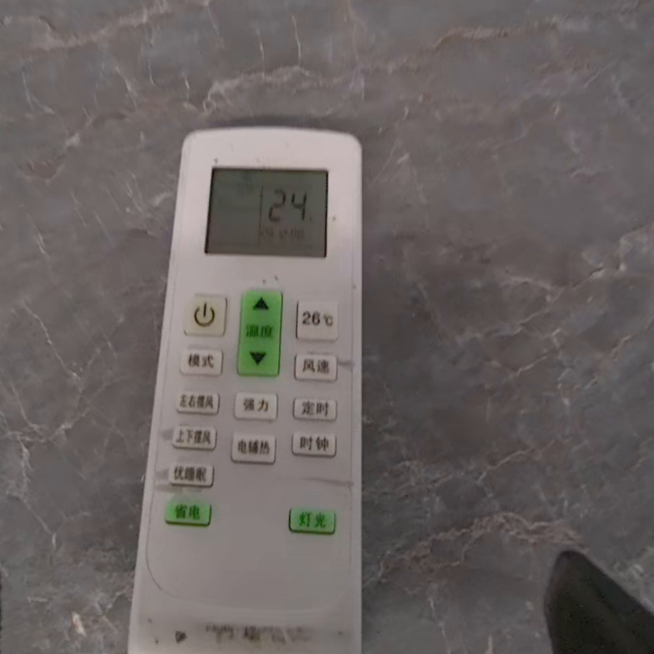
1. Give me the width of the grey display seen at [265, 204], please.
1.4 inches
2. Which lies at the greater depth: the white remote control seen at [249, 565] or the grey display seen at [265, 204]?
The grey display
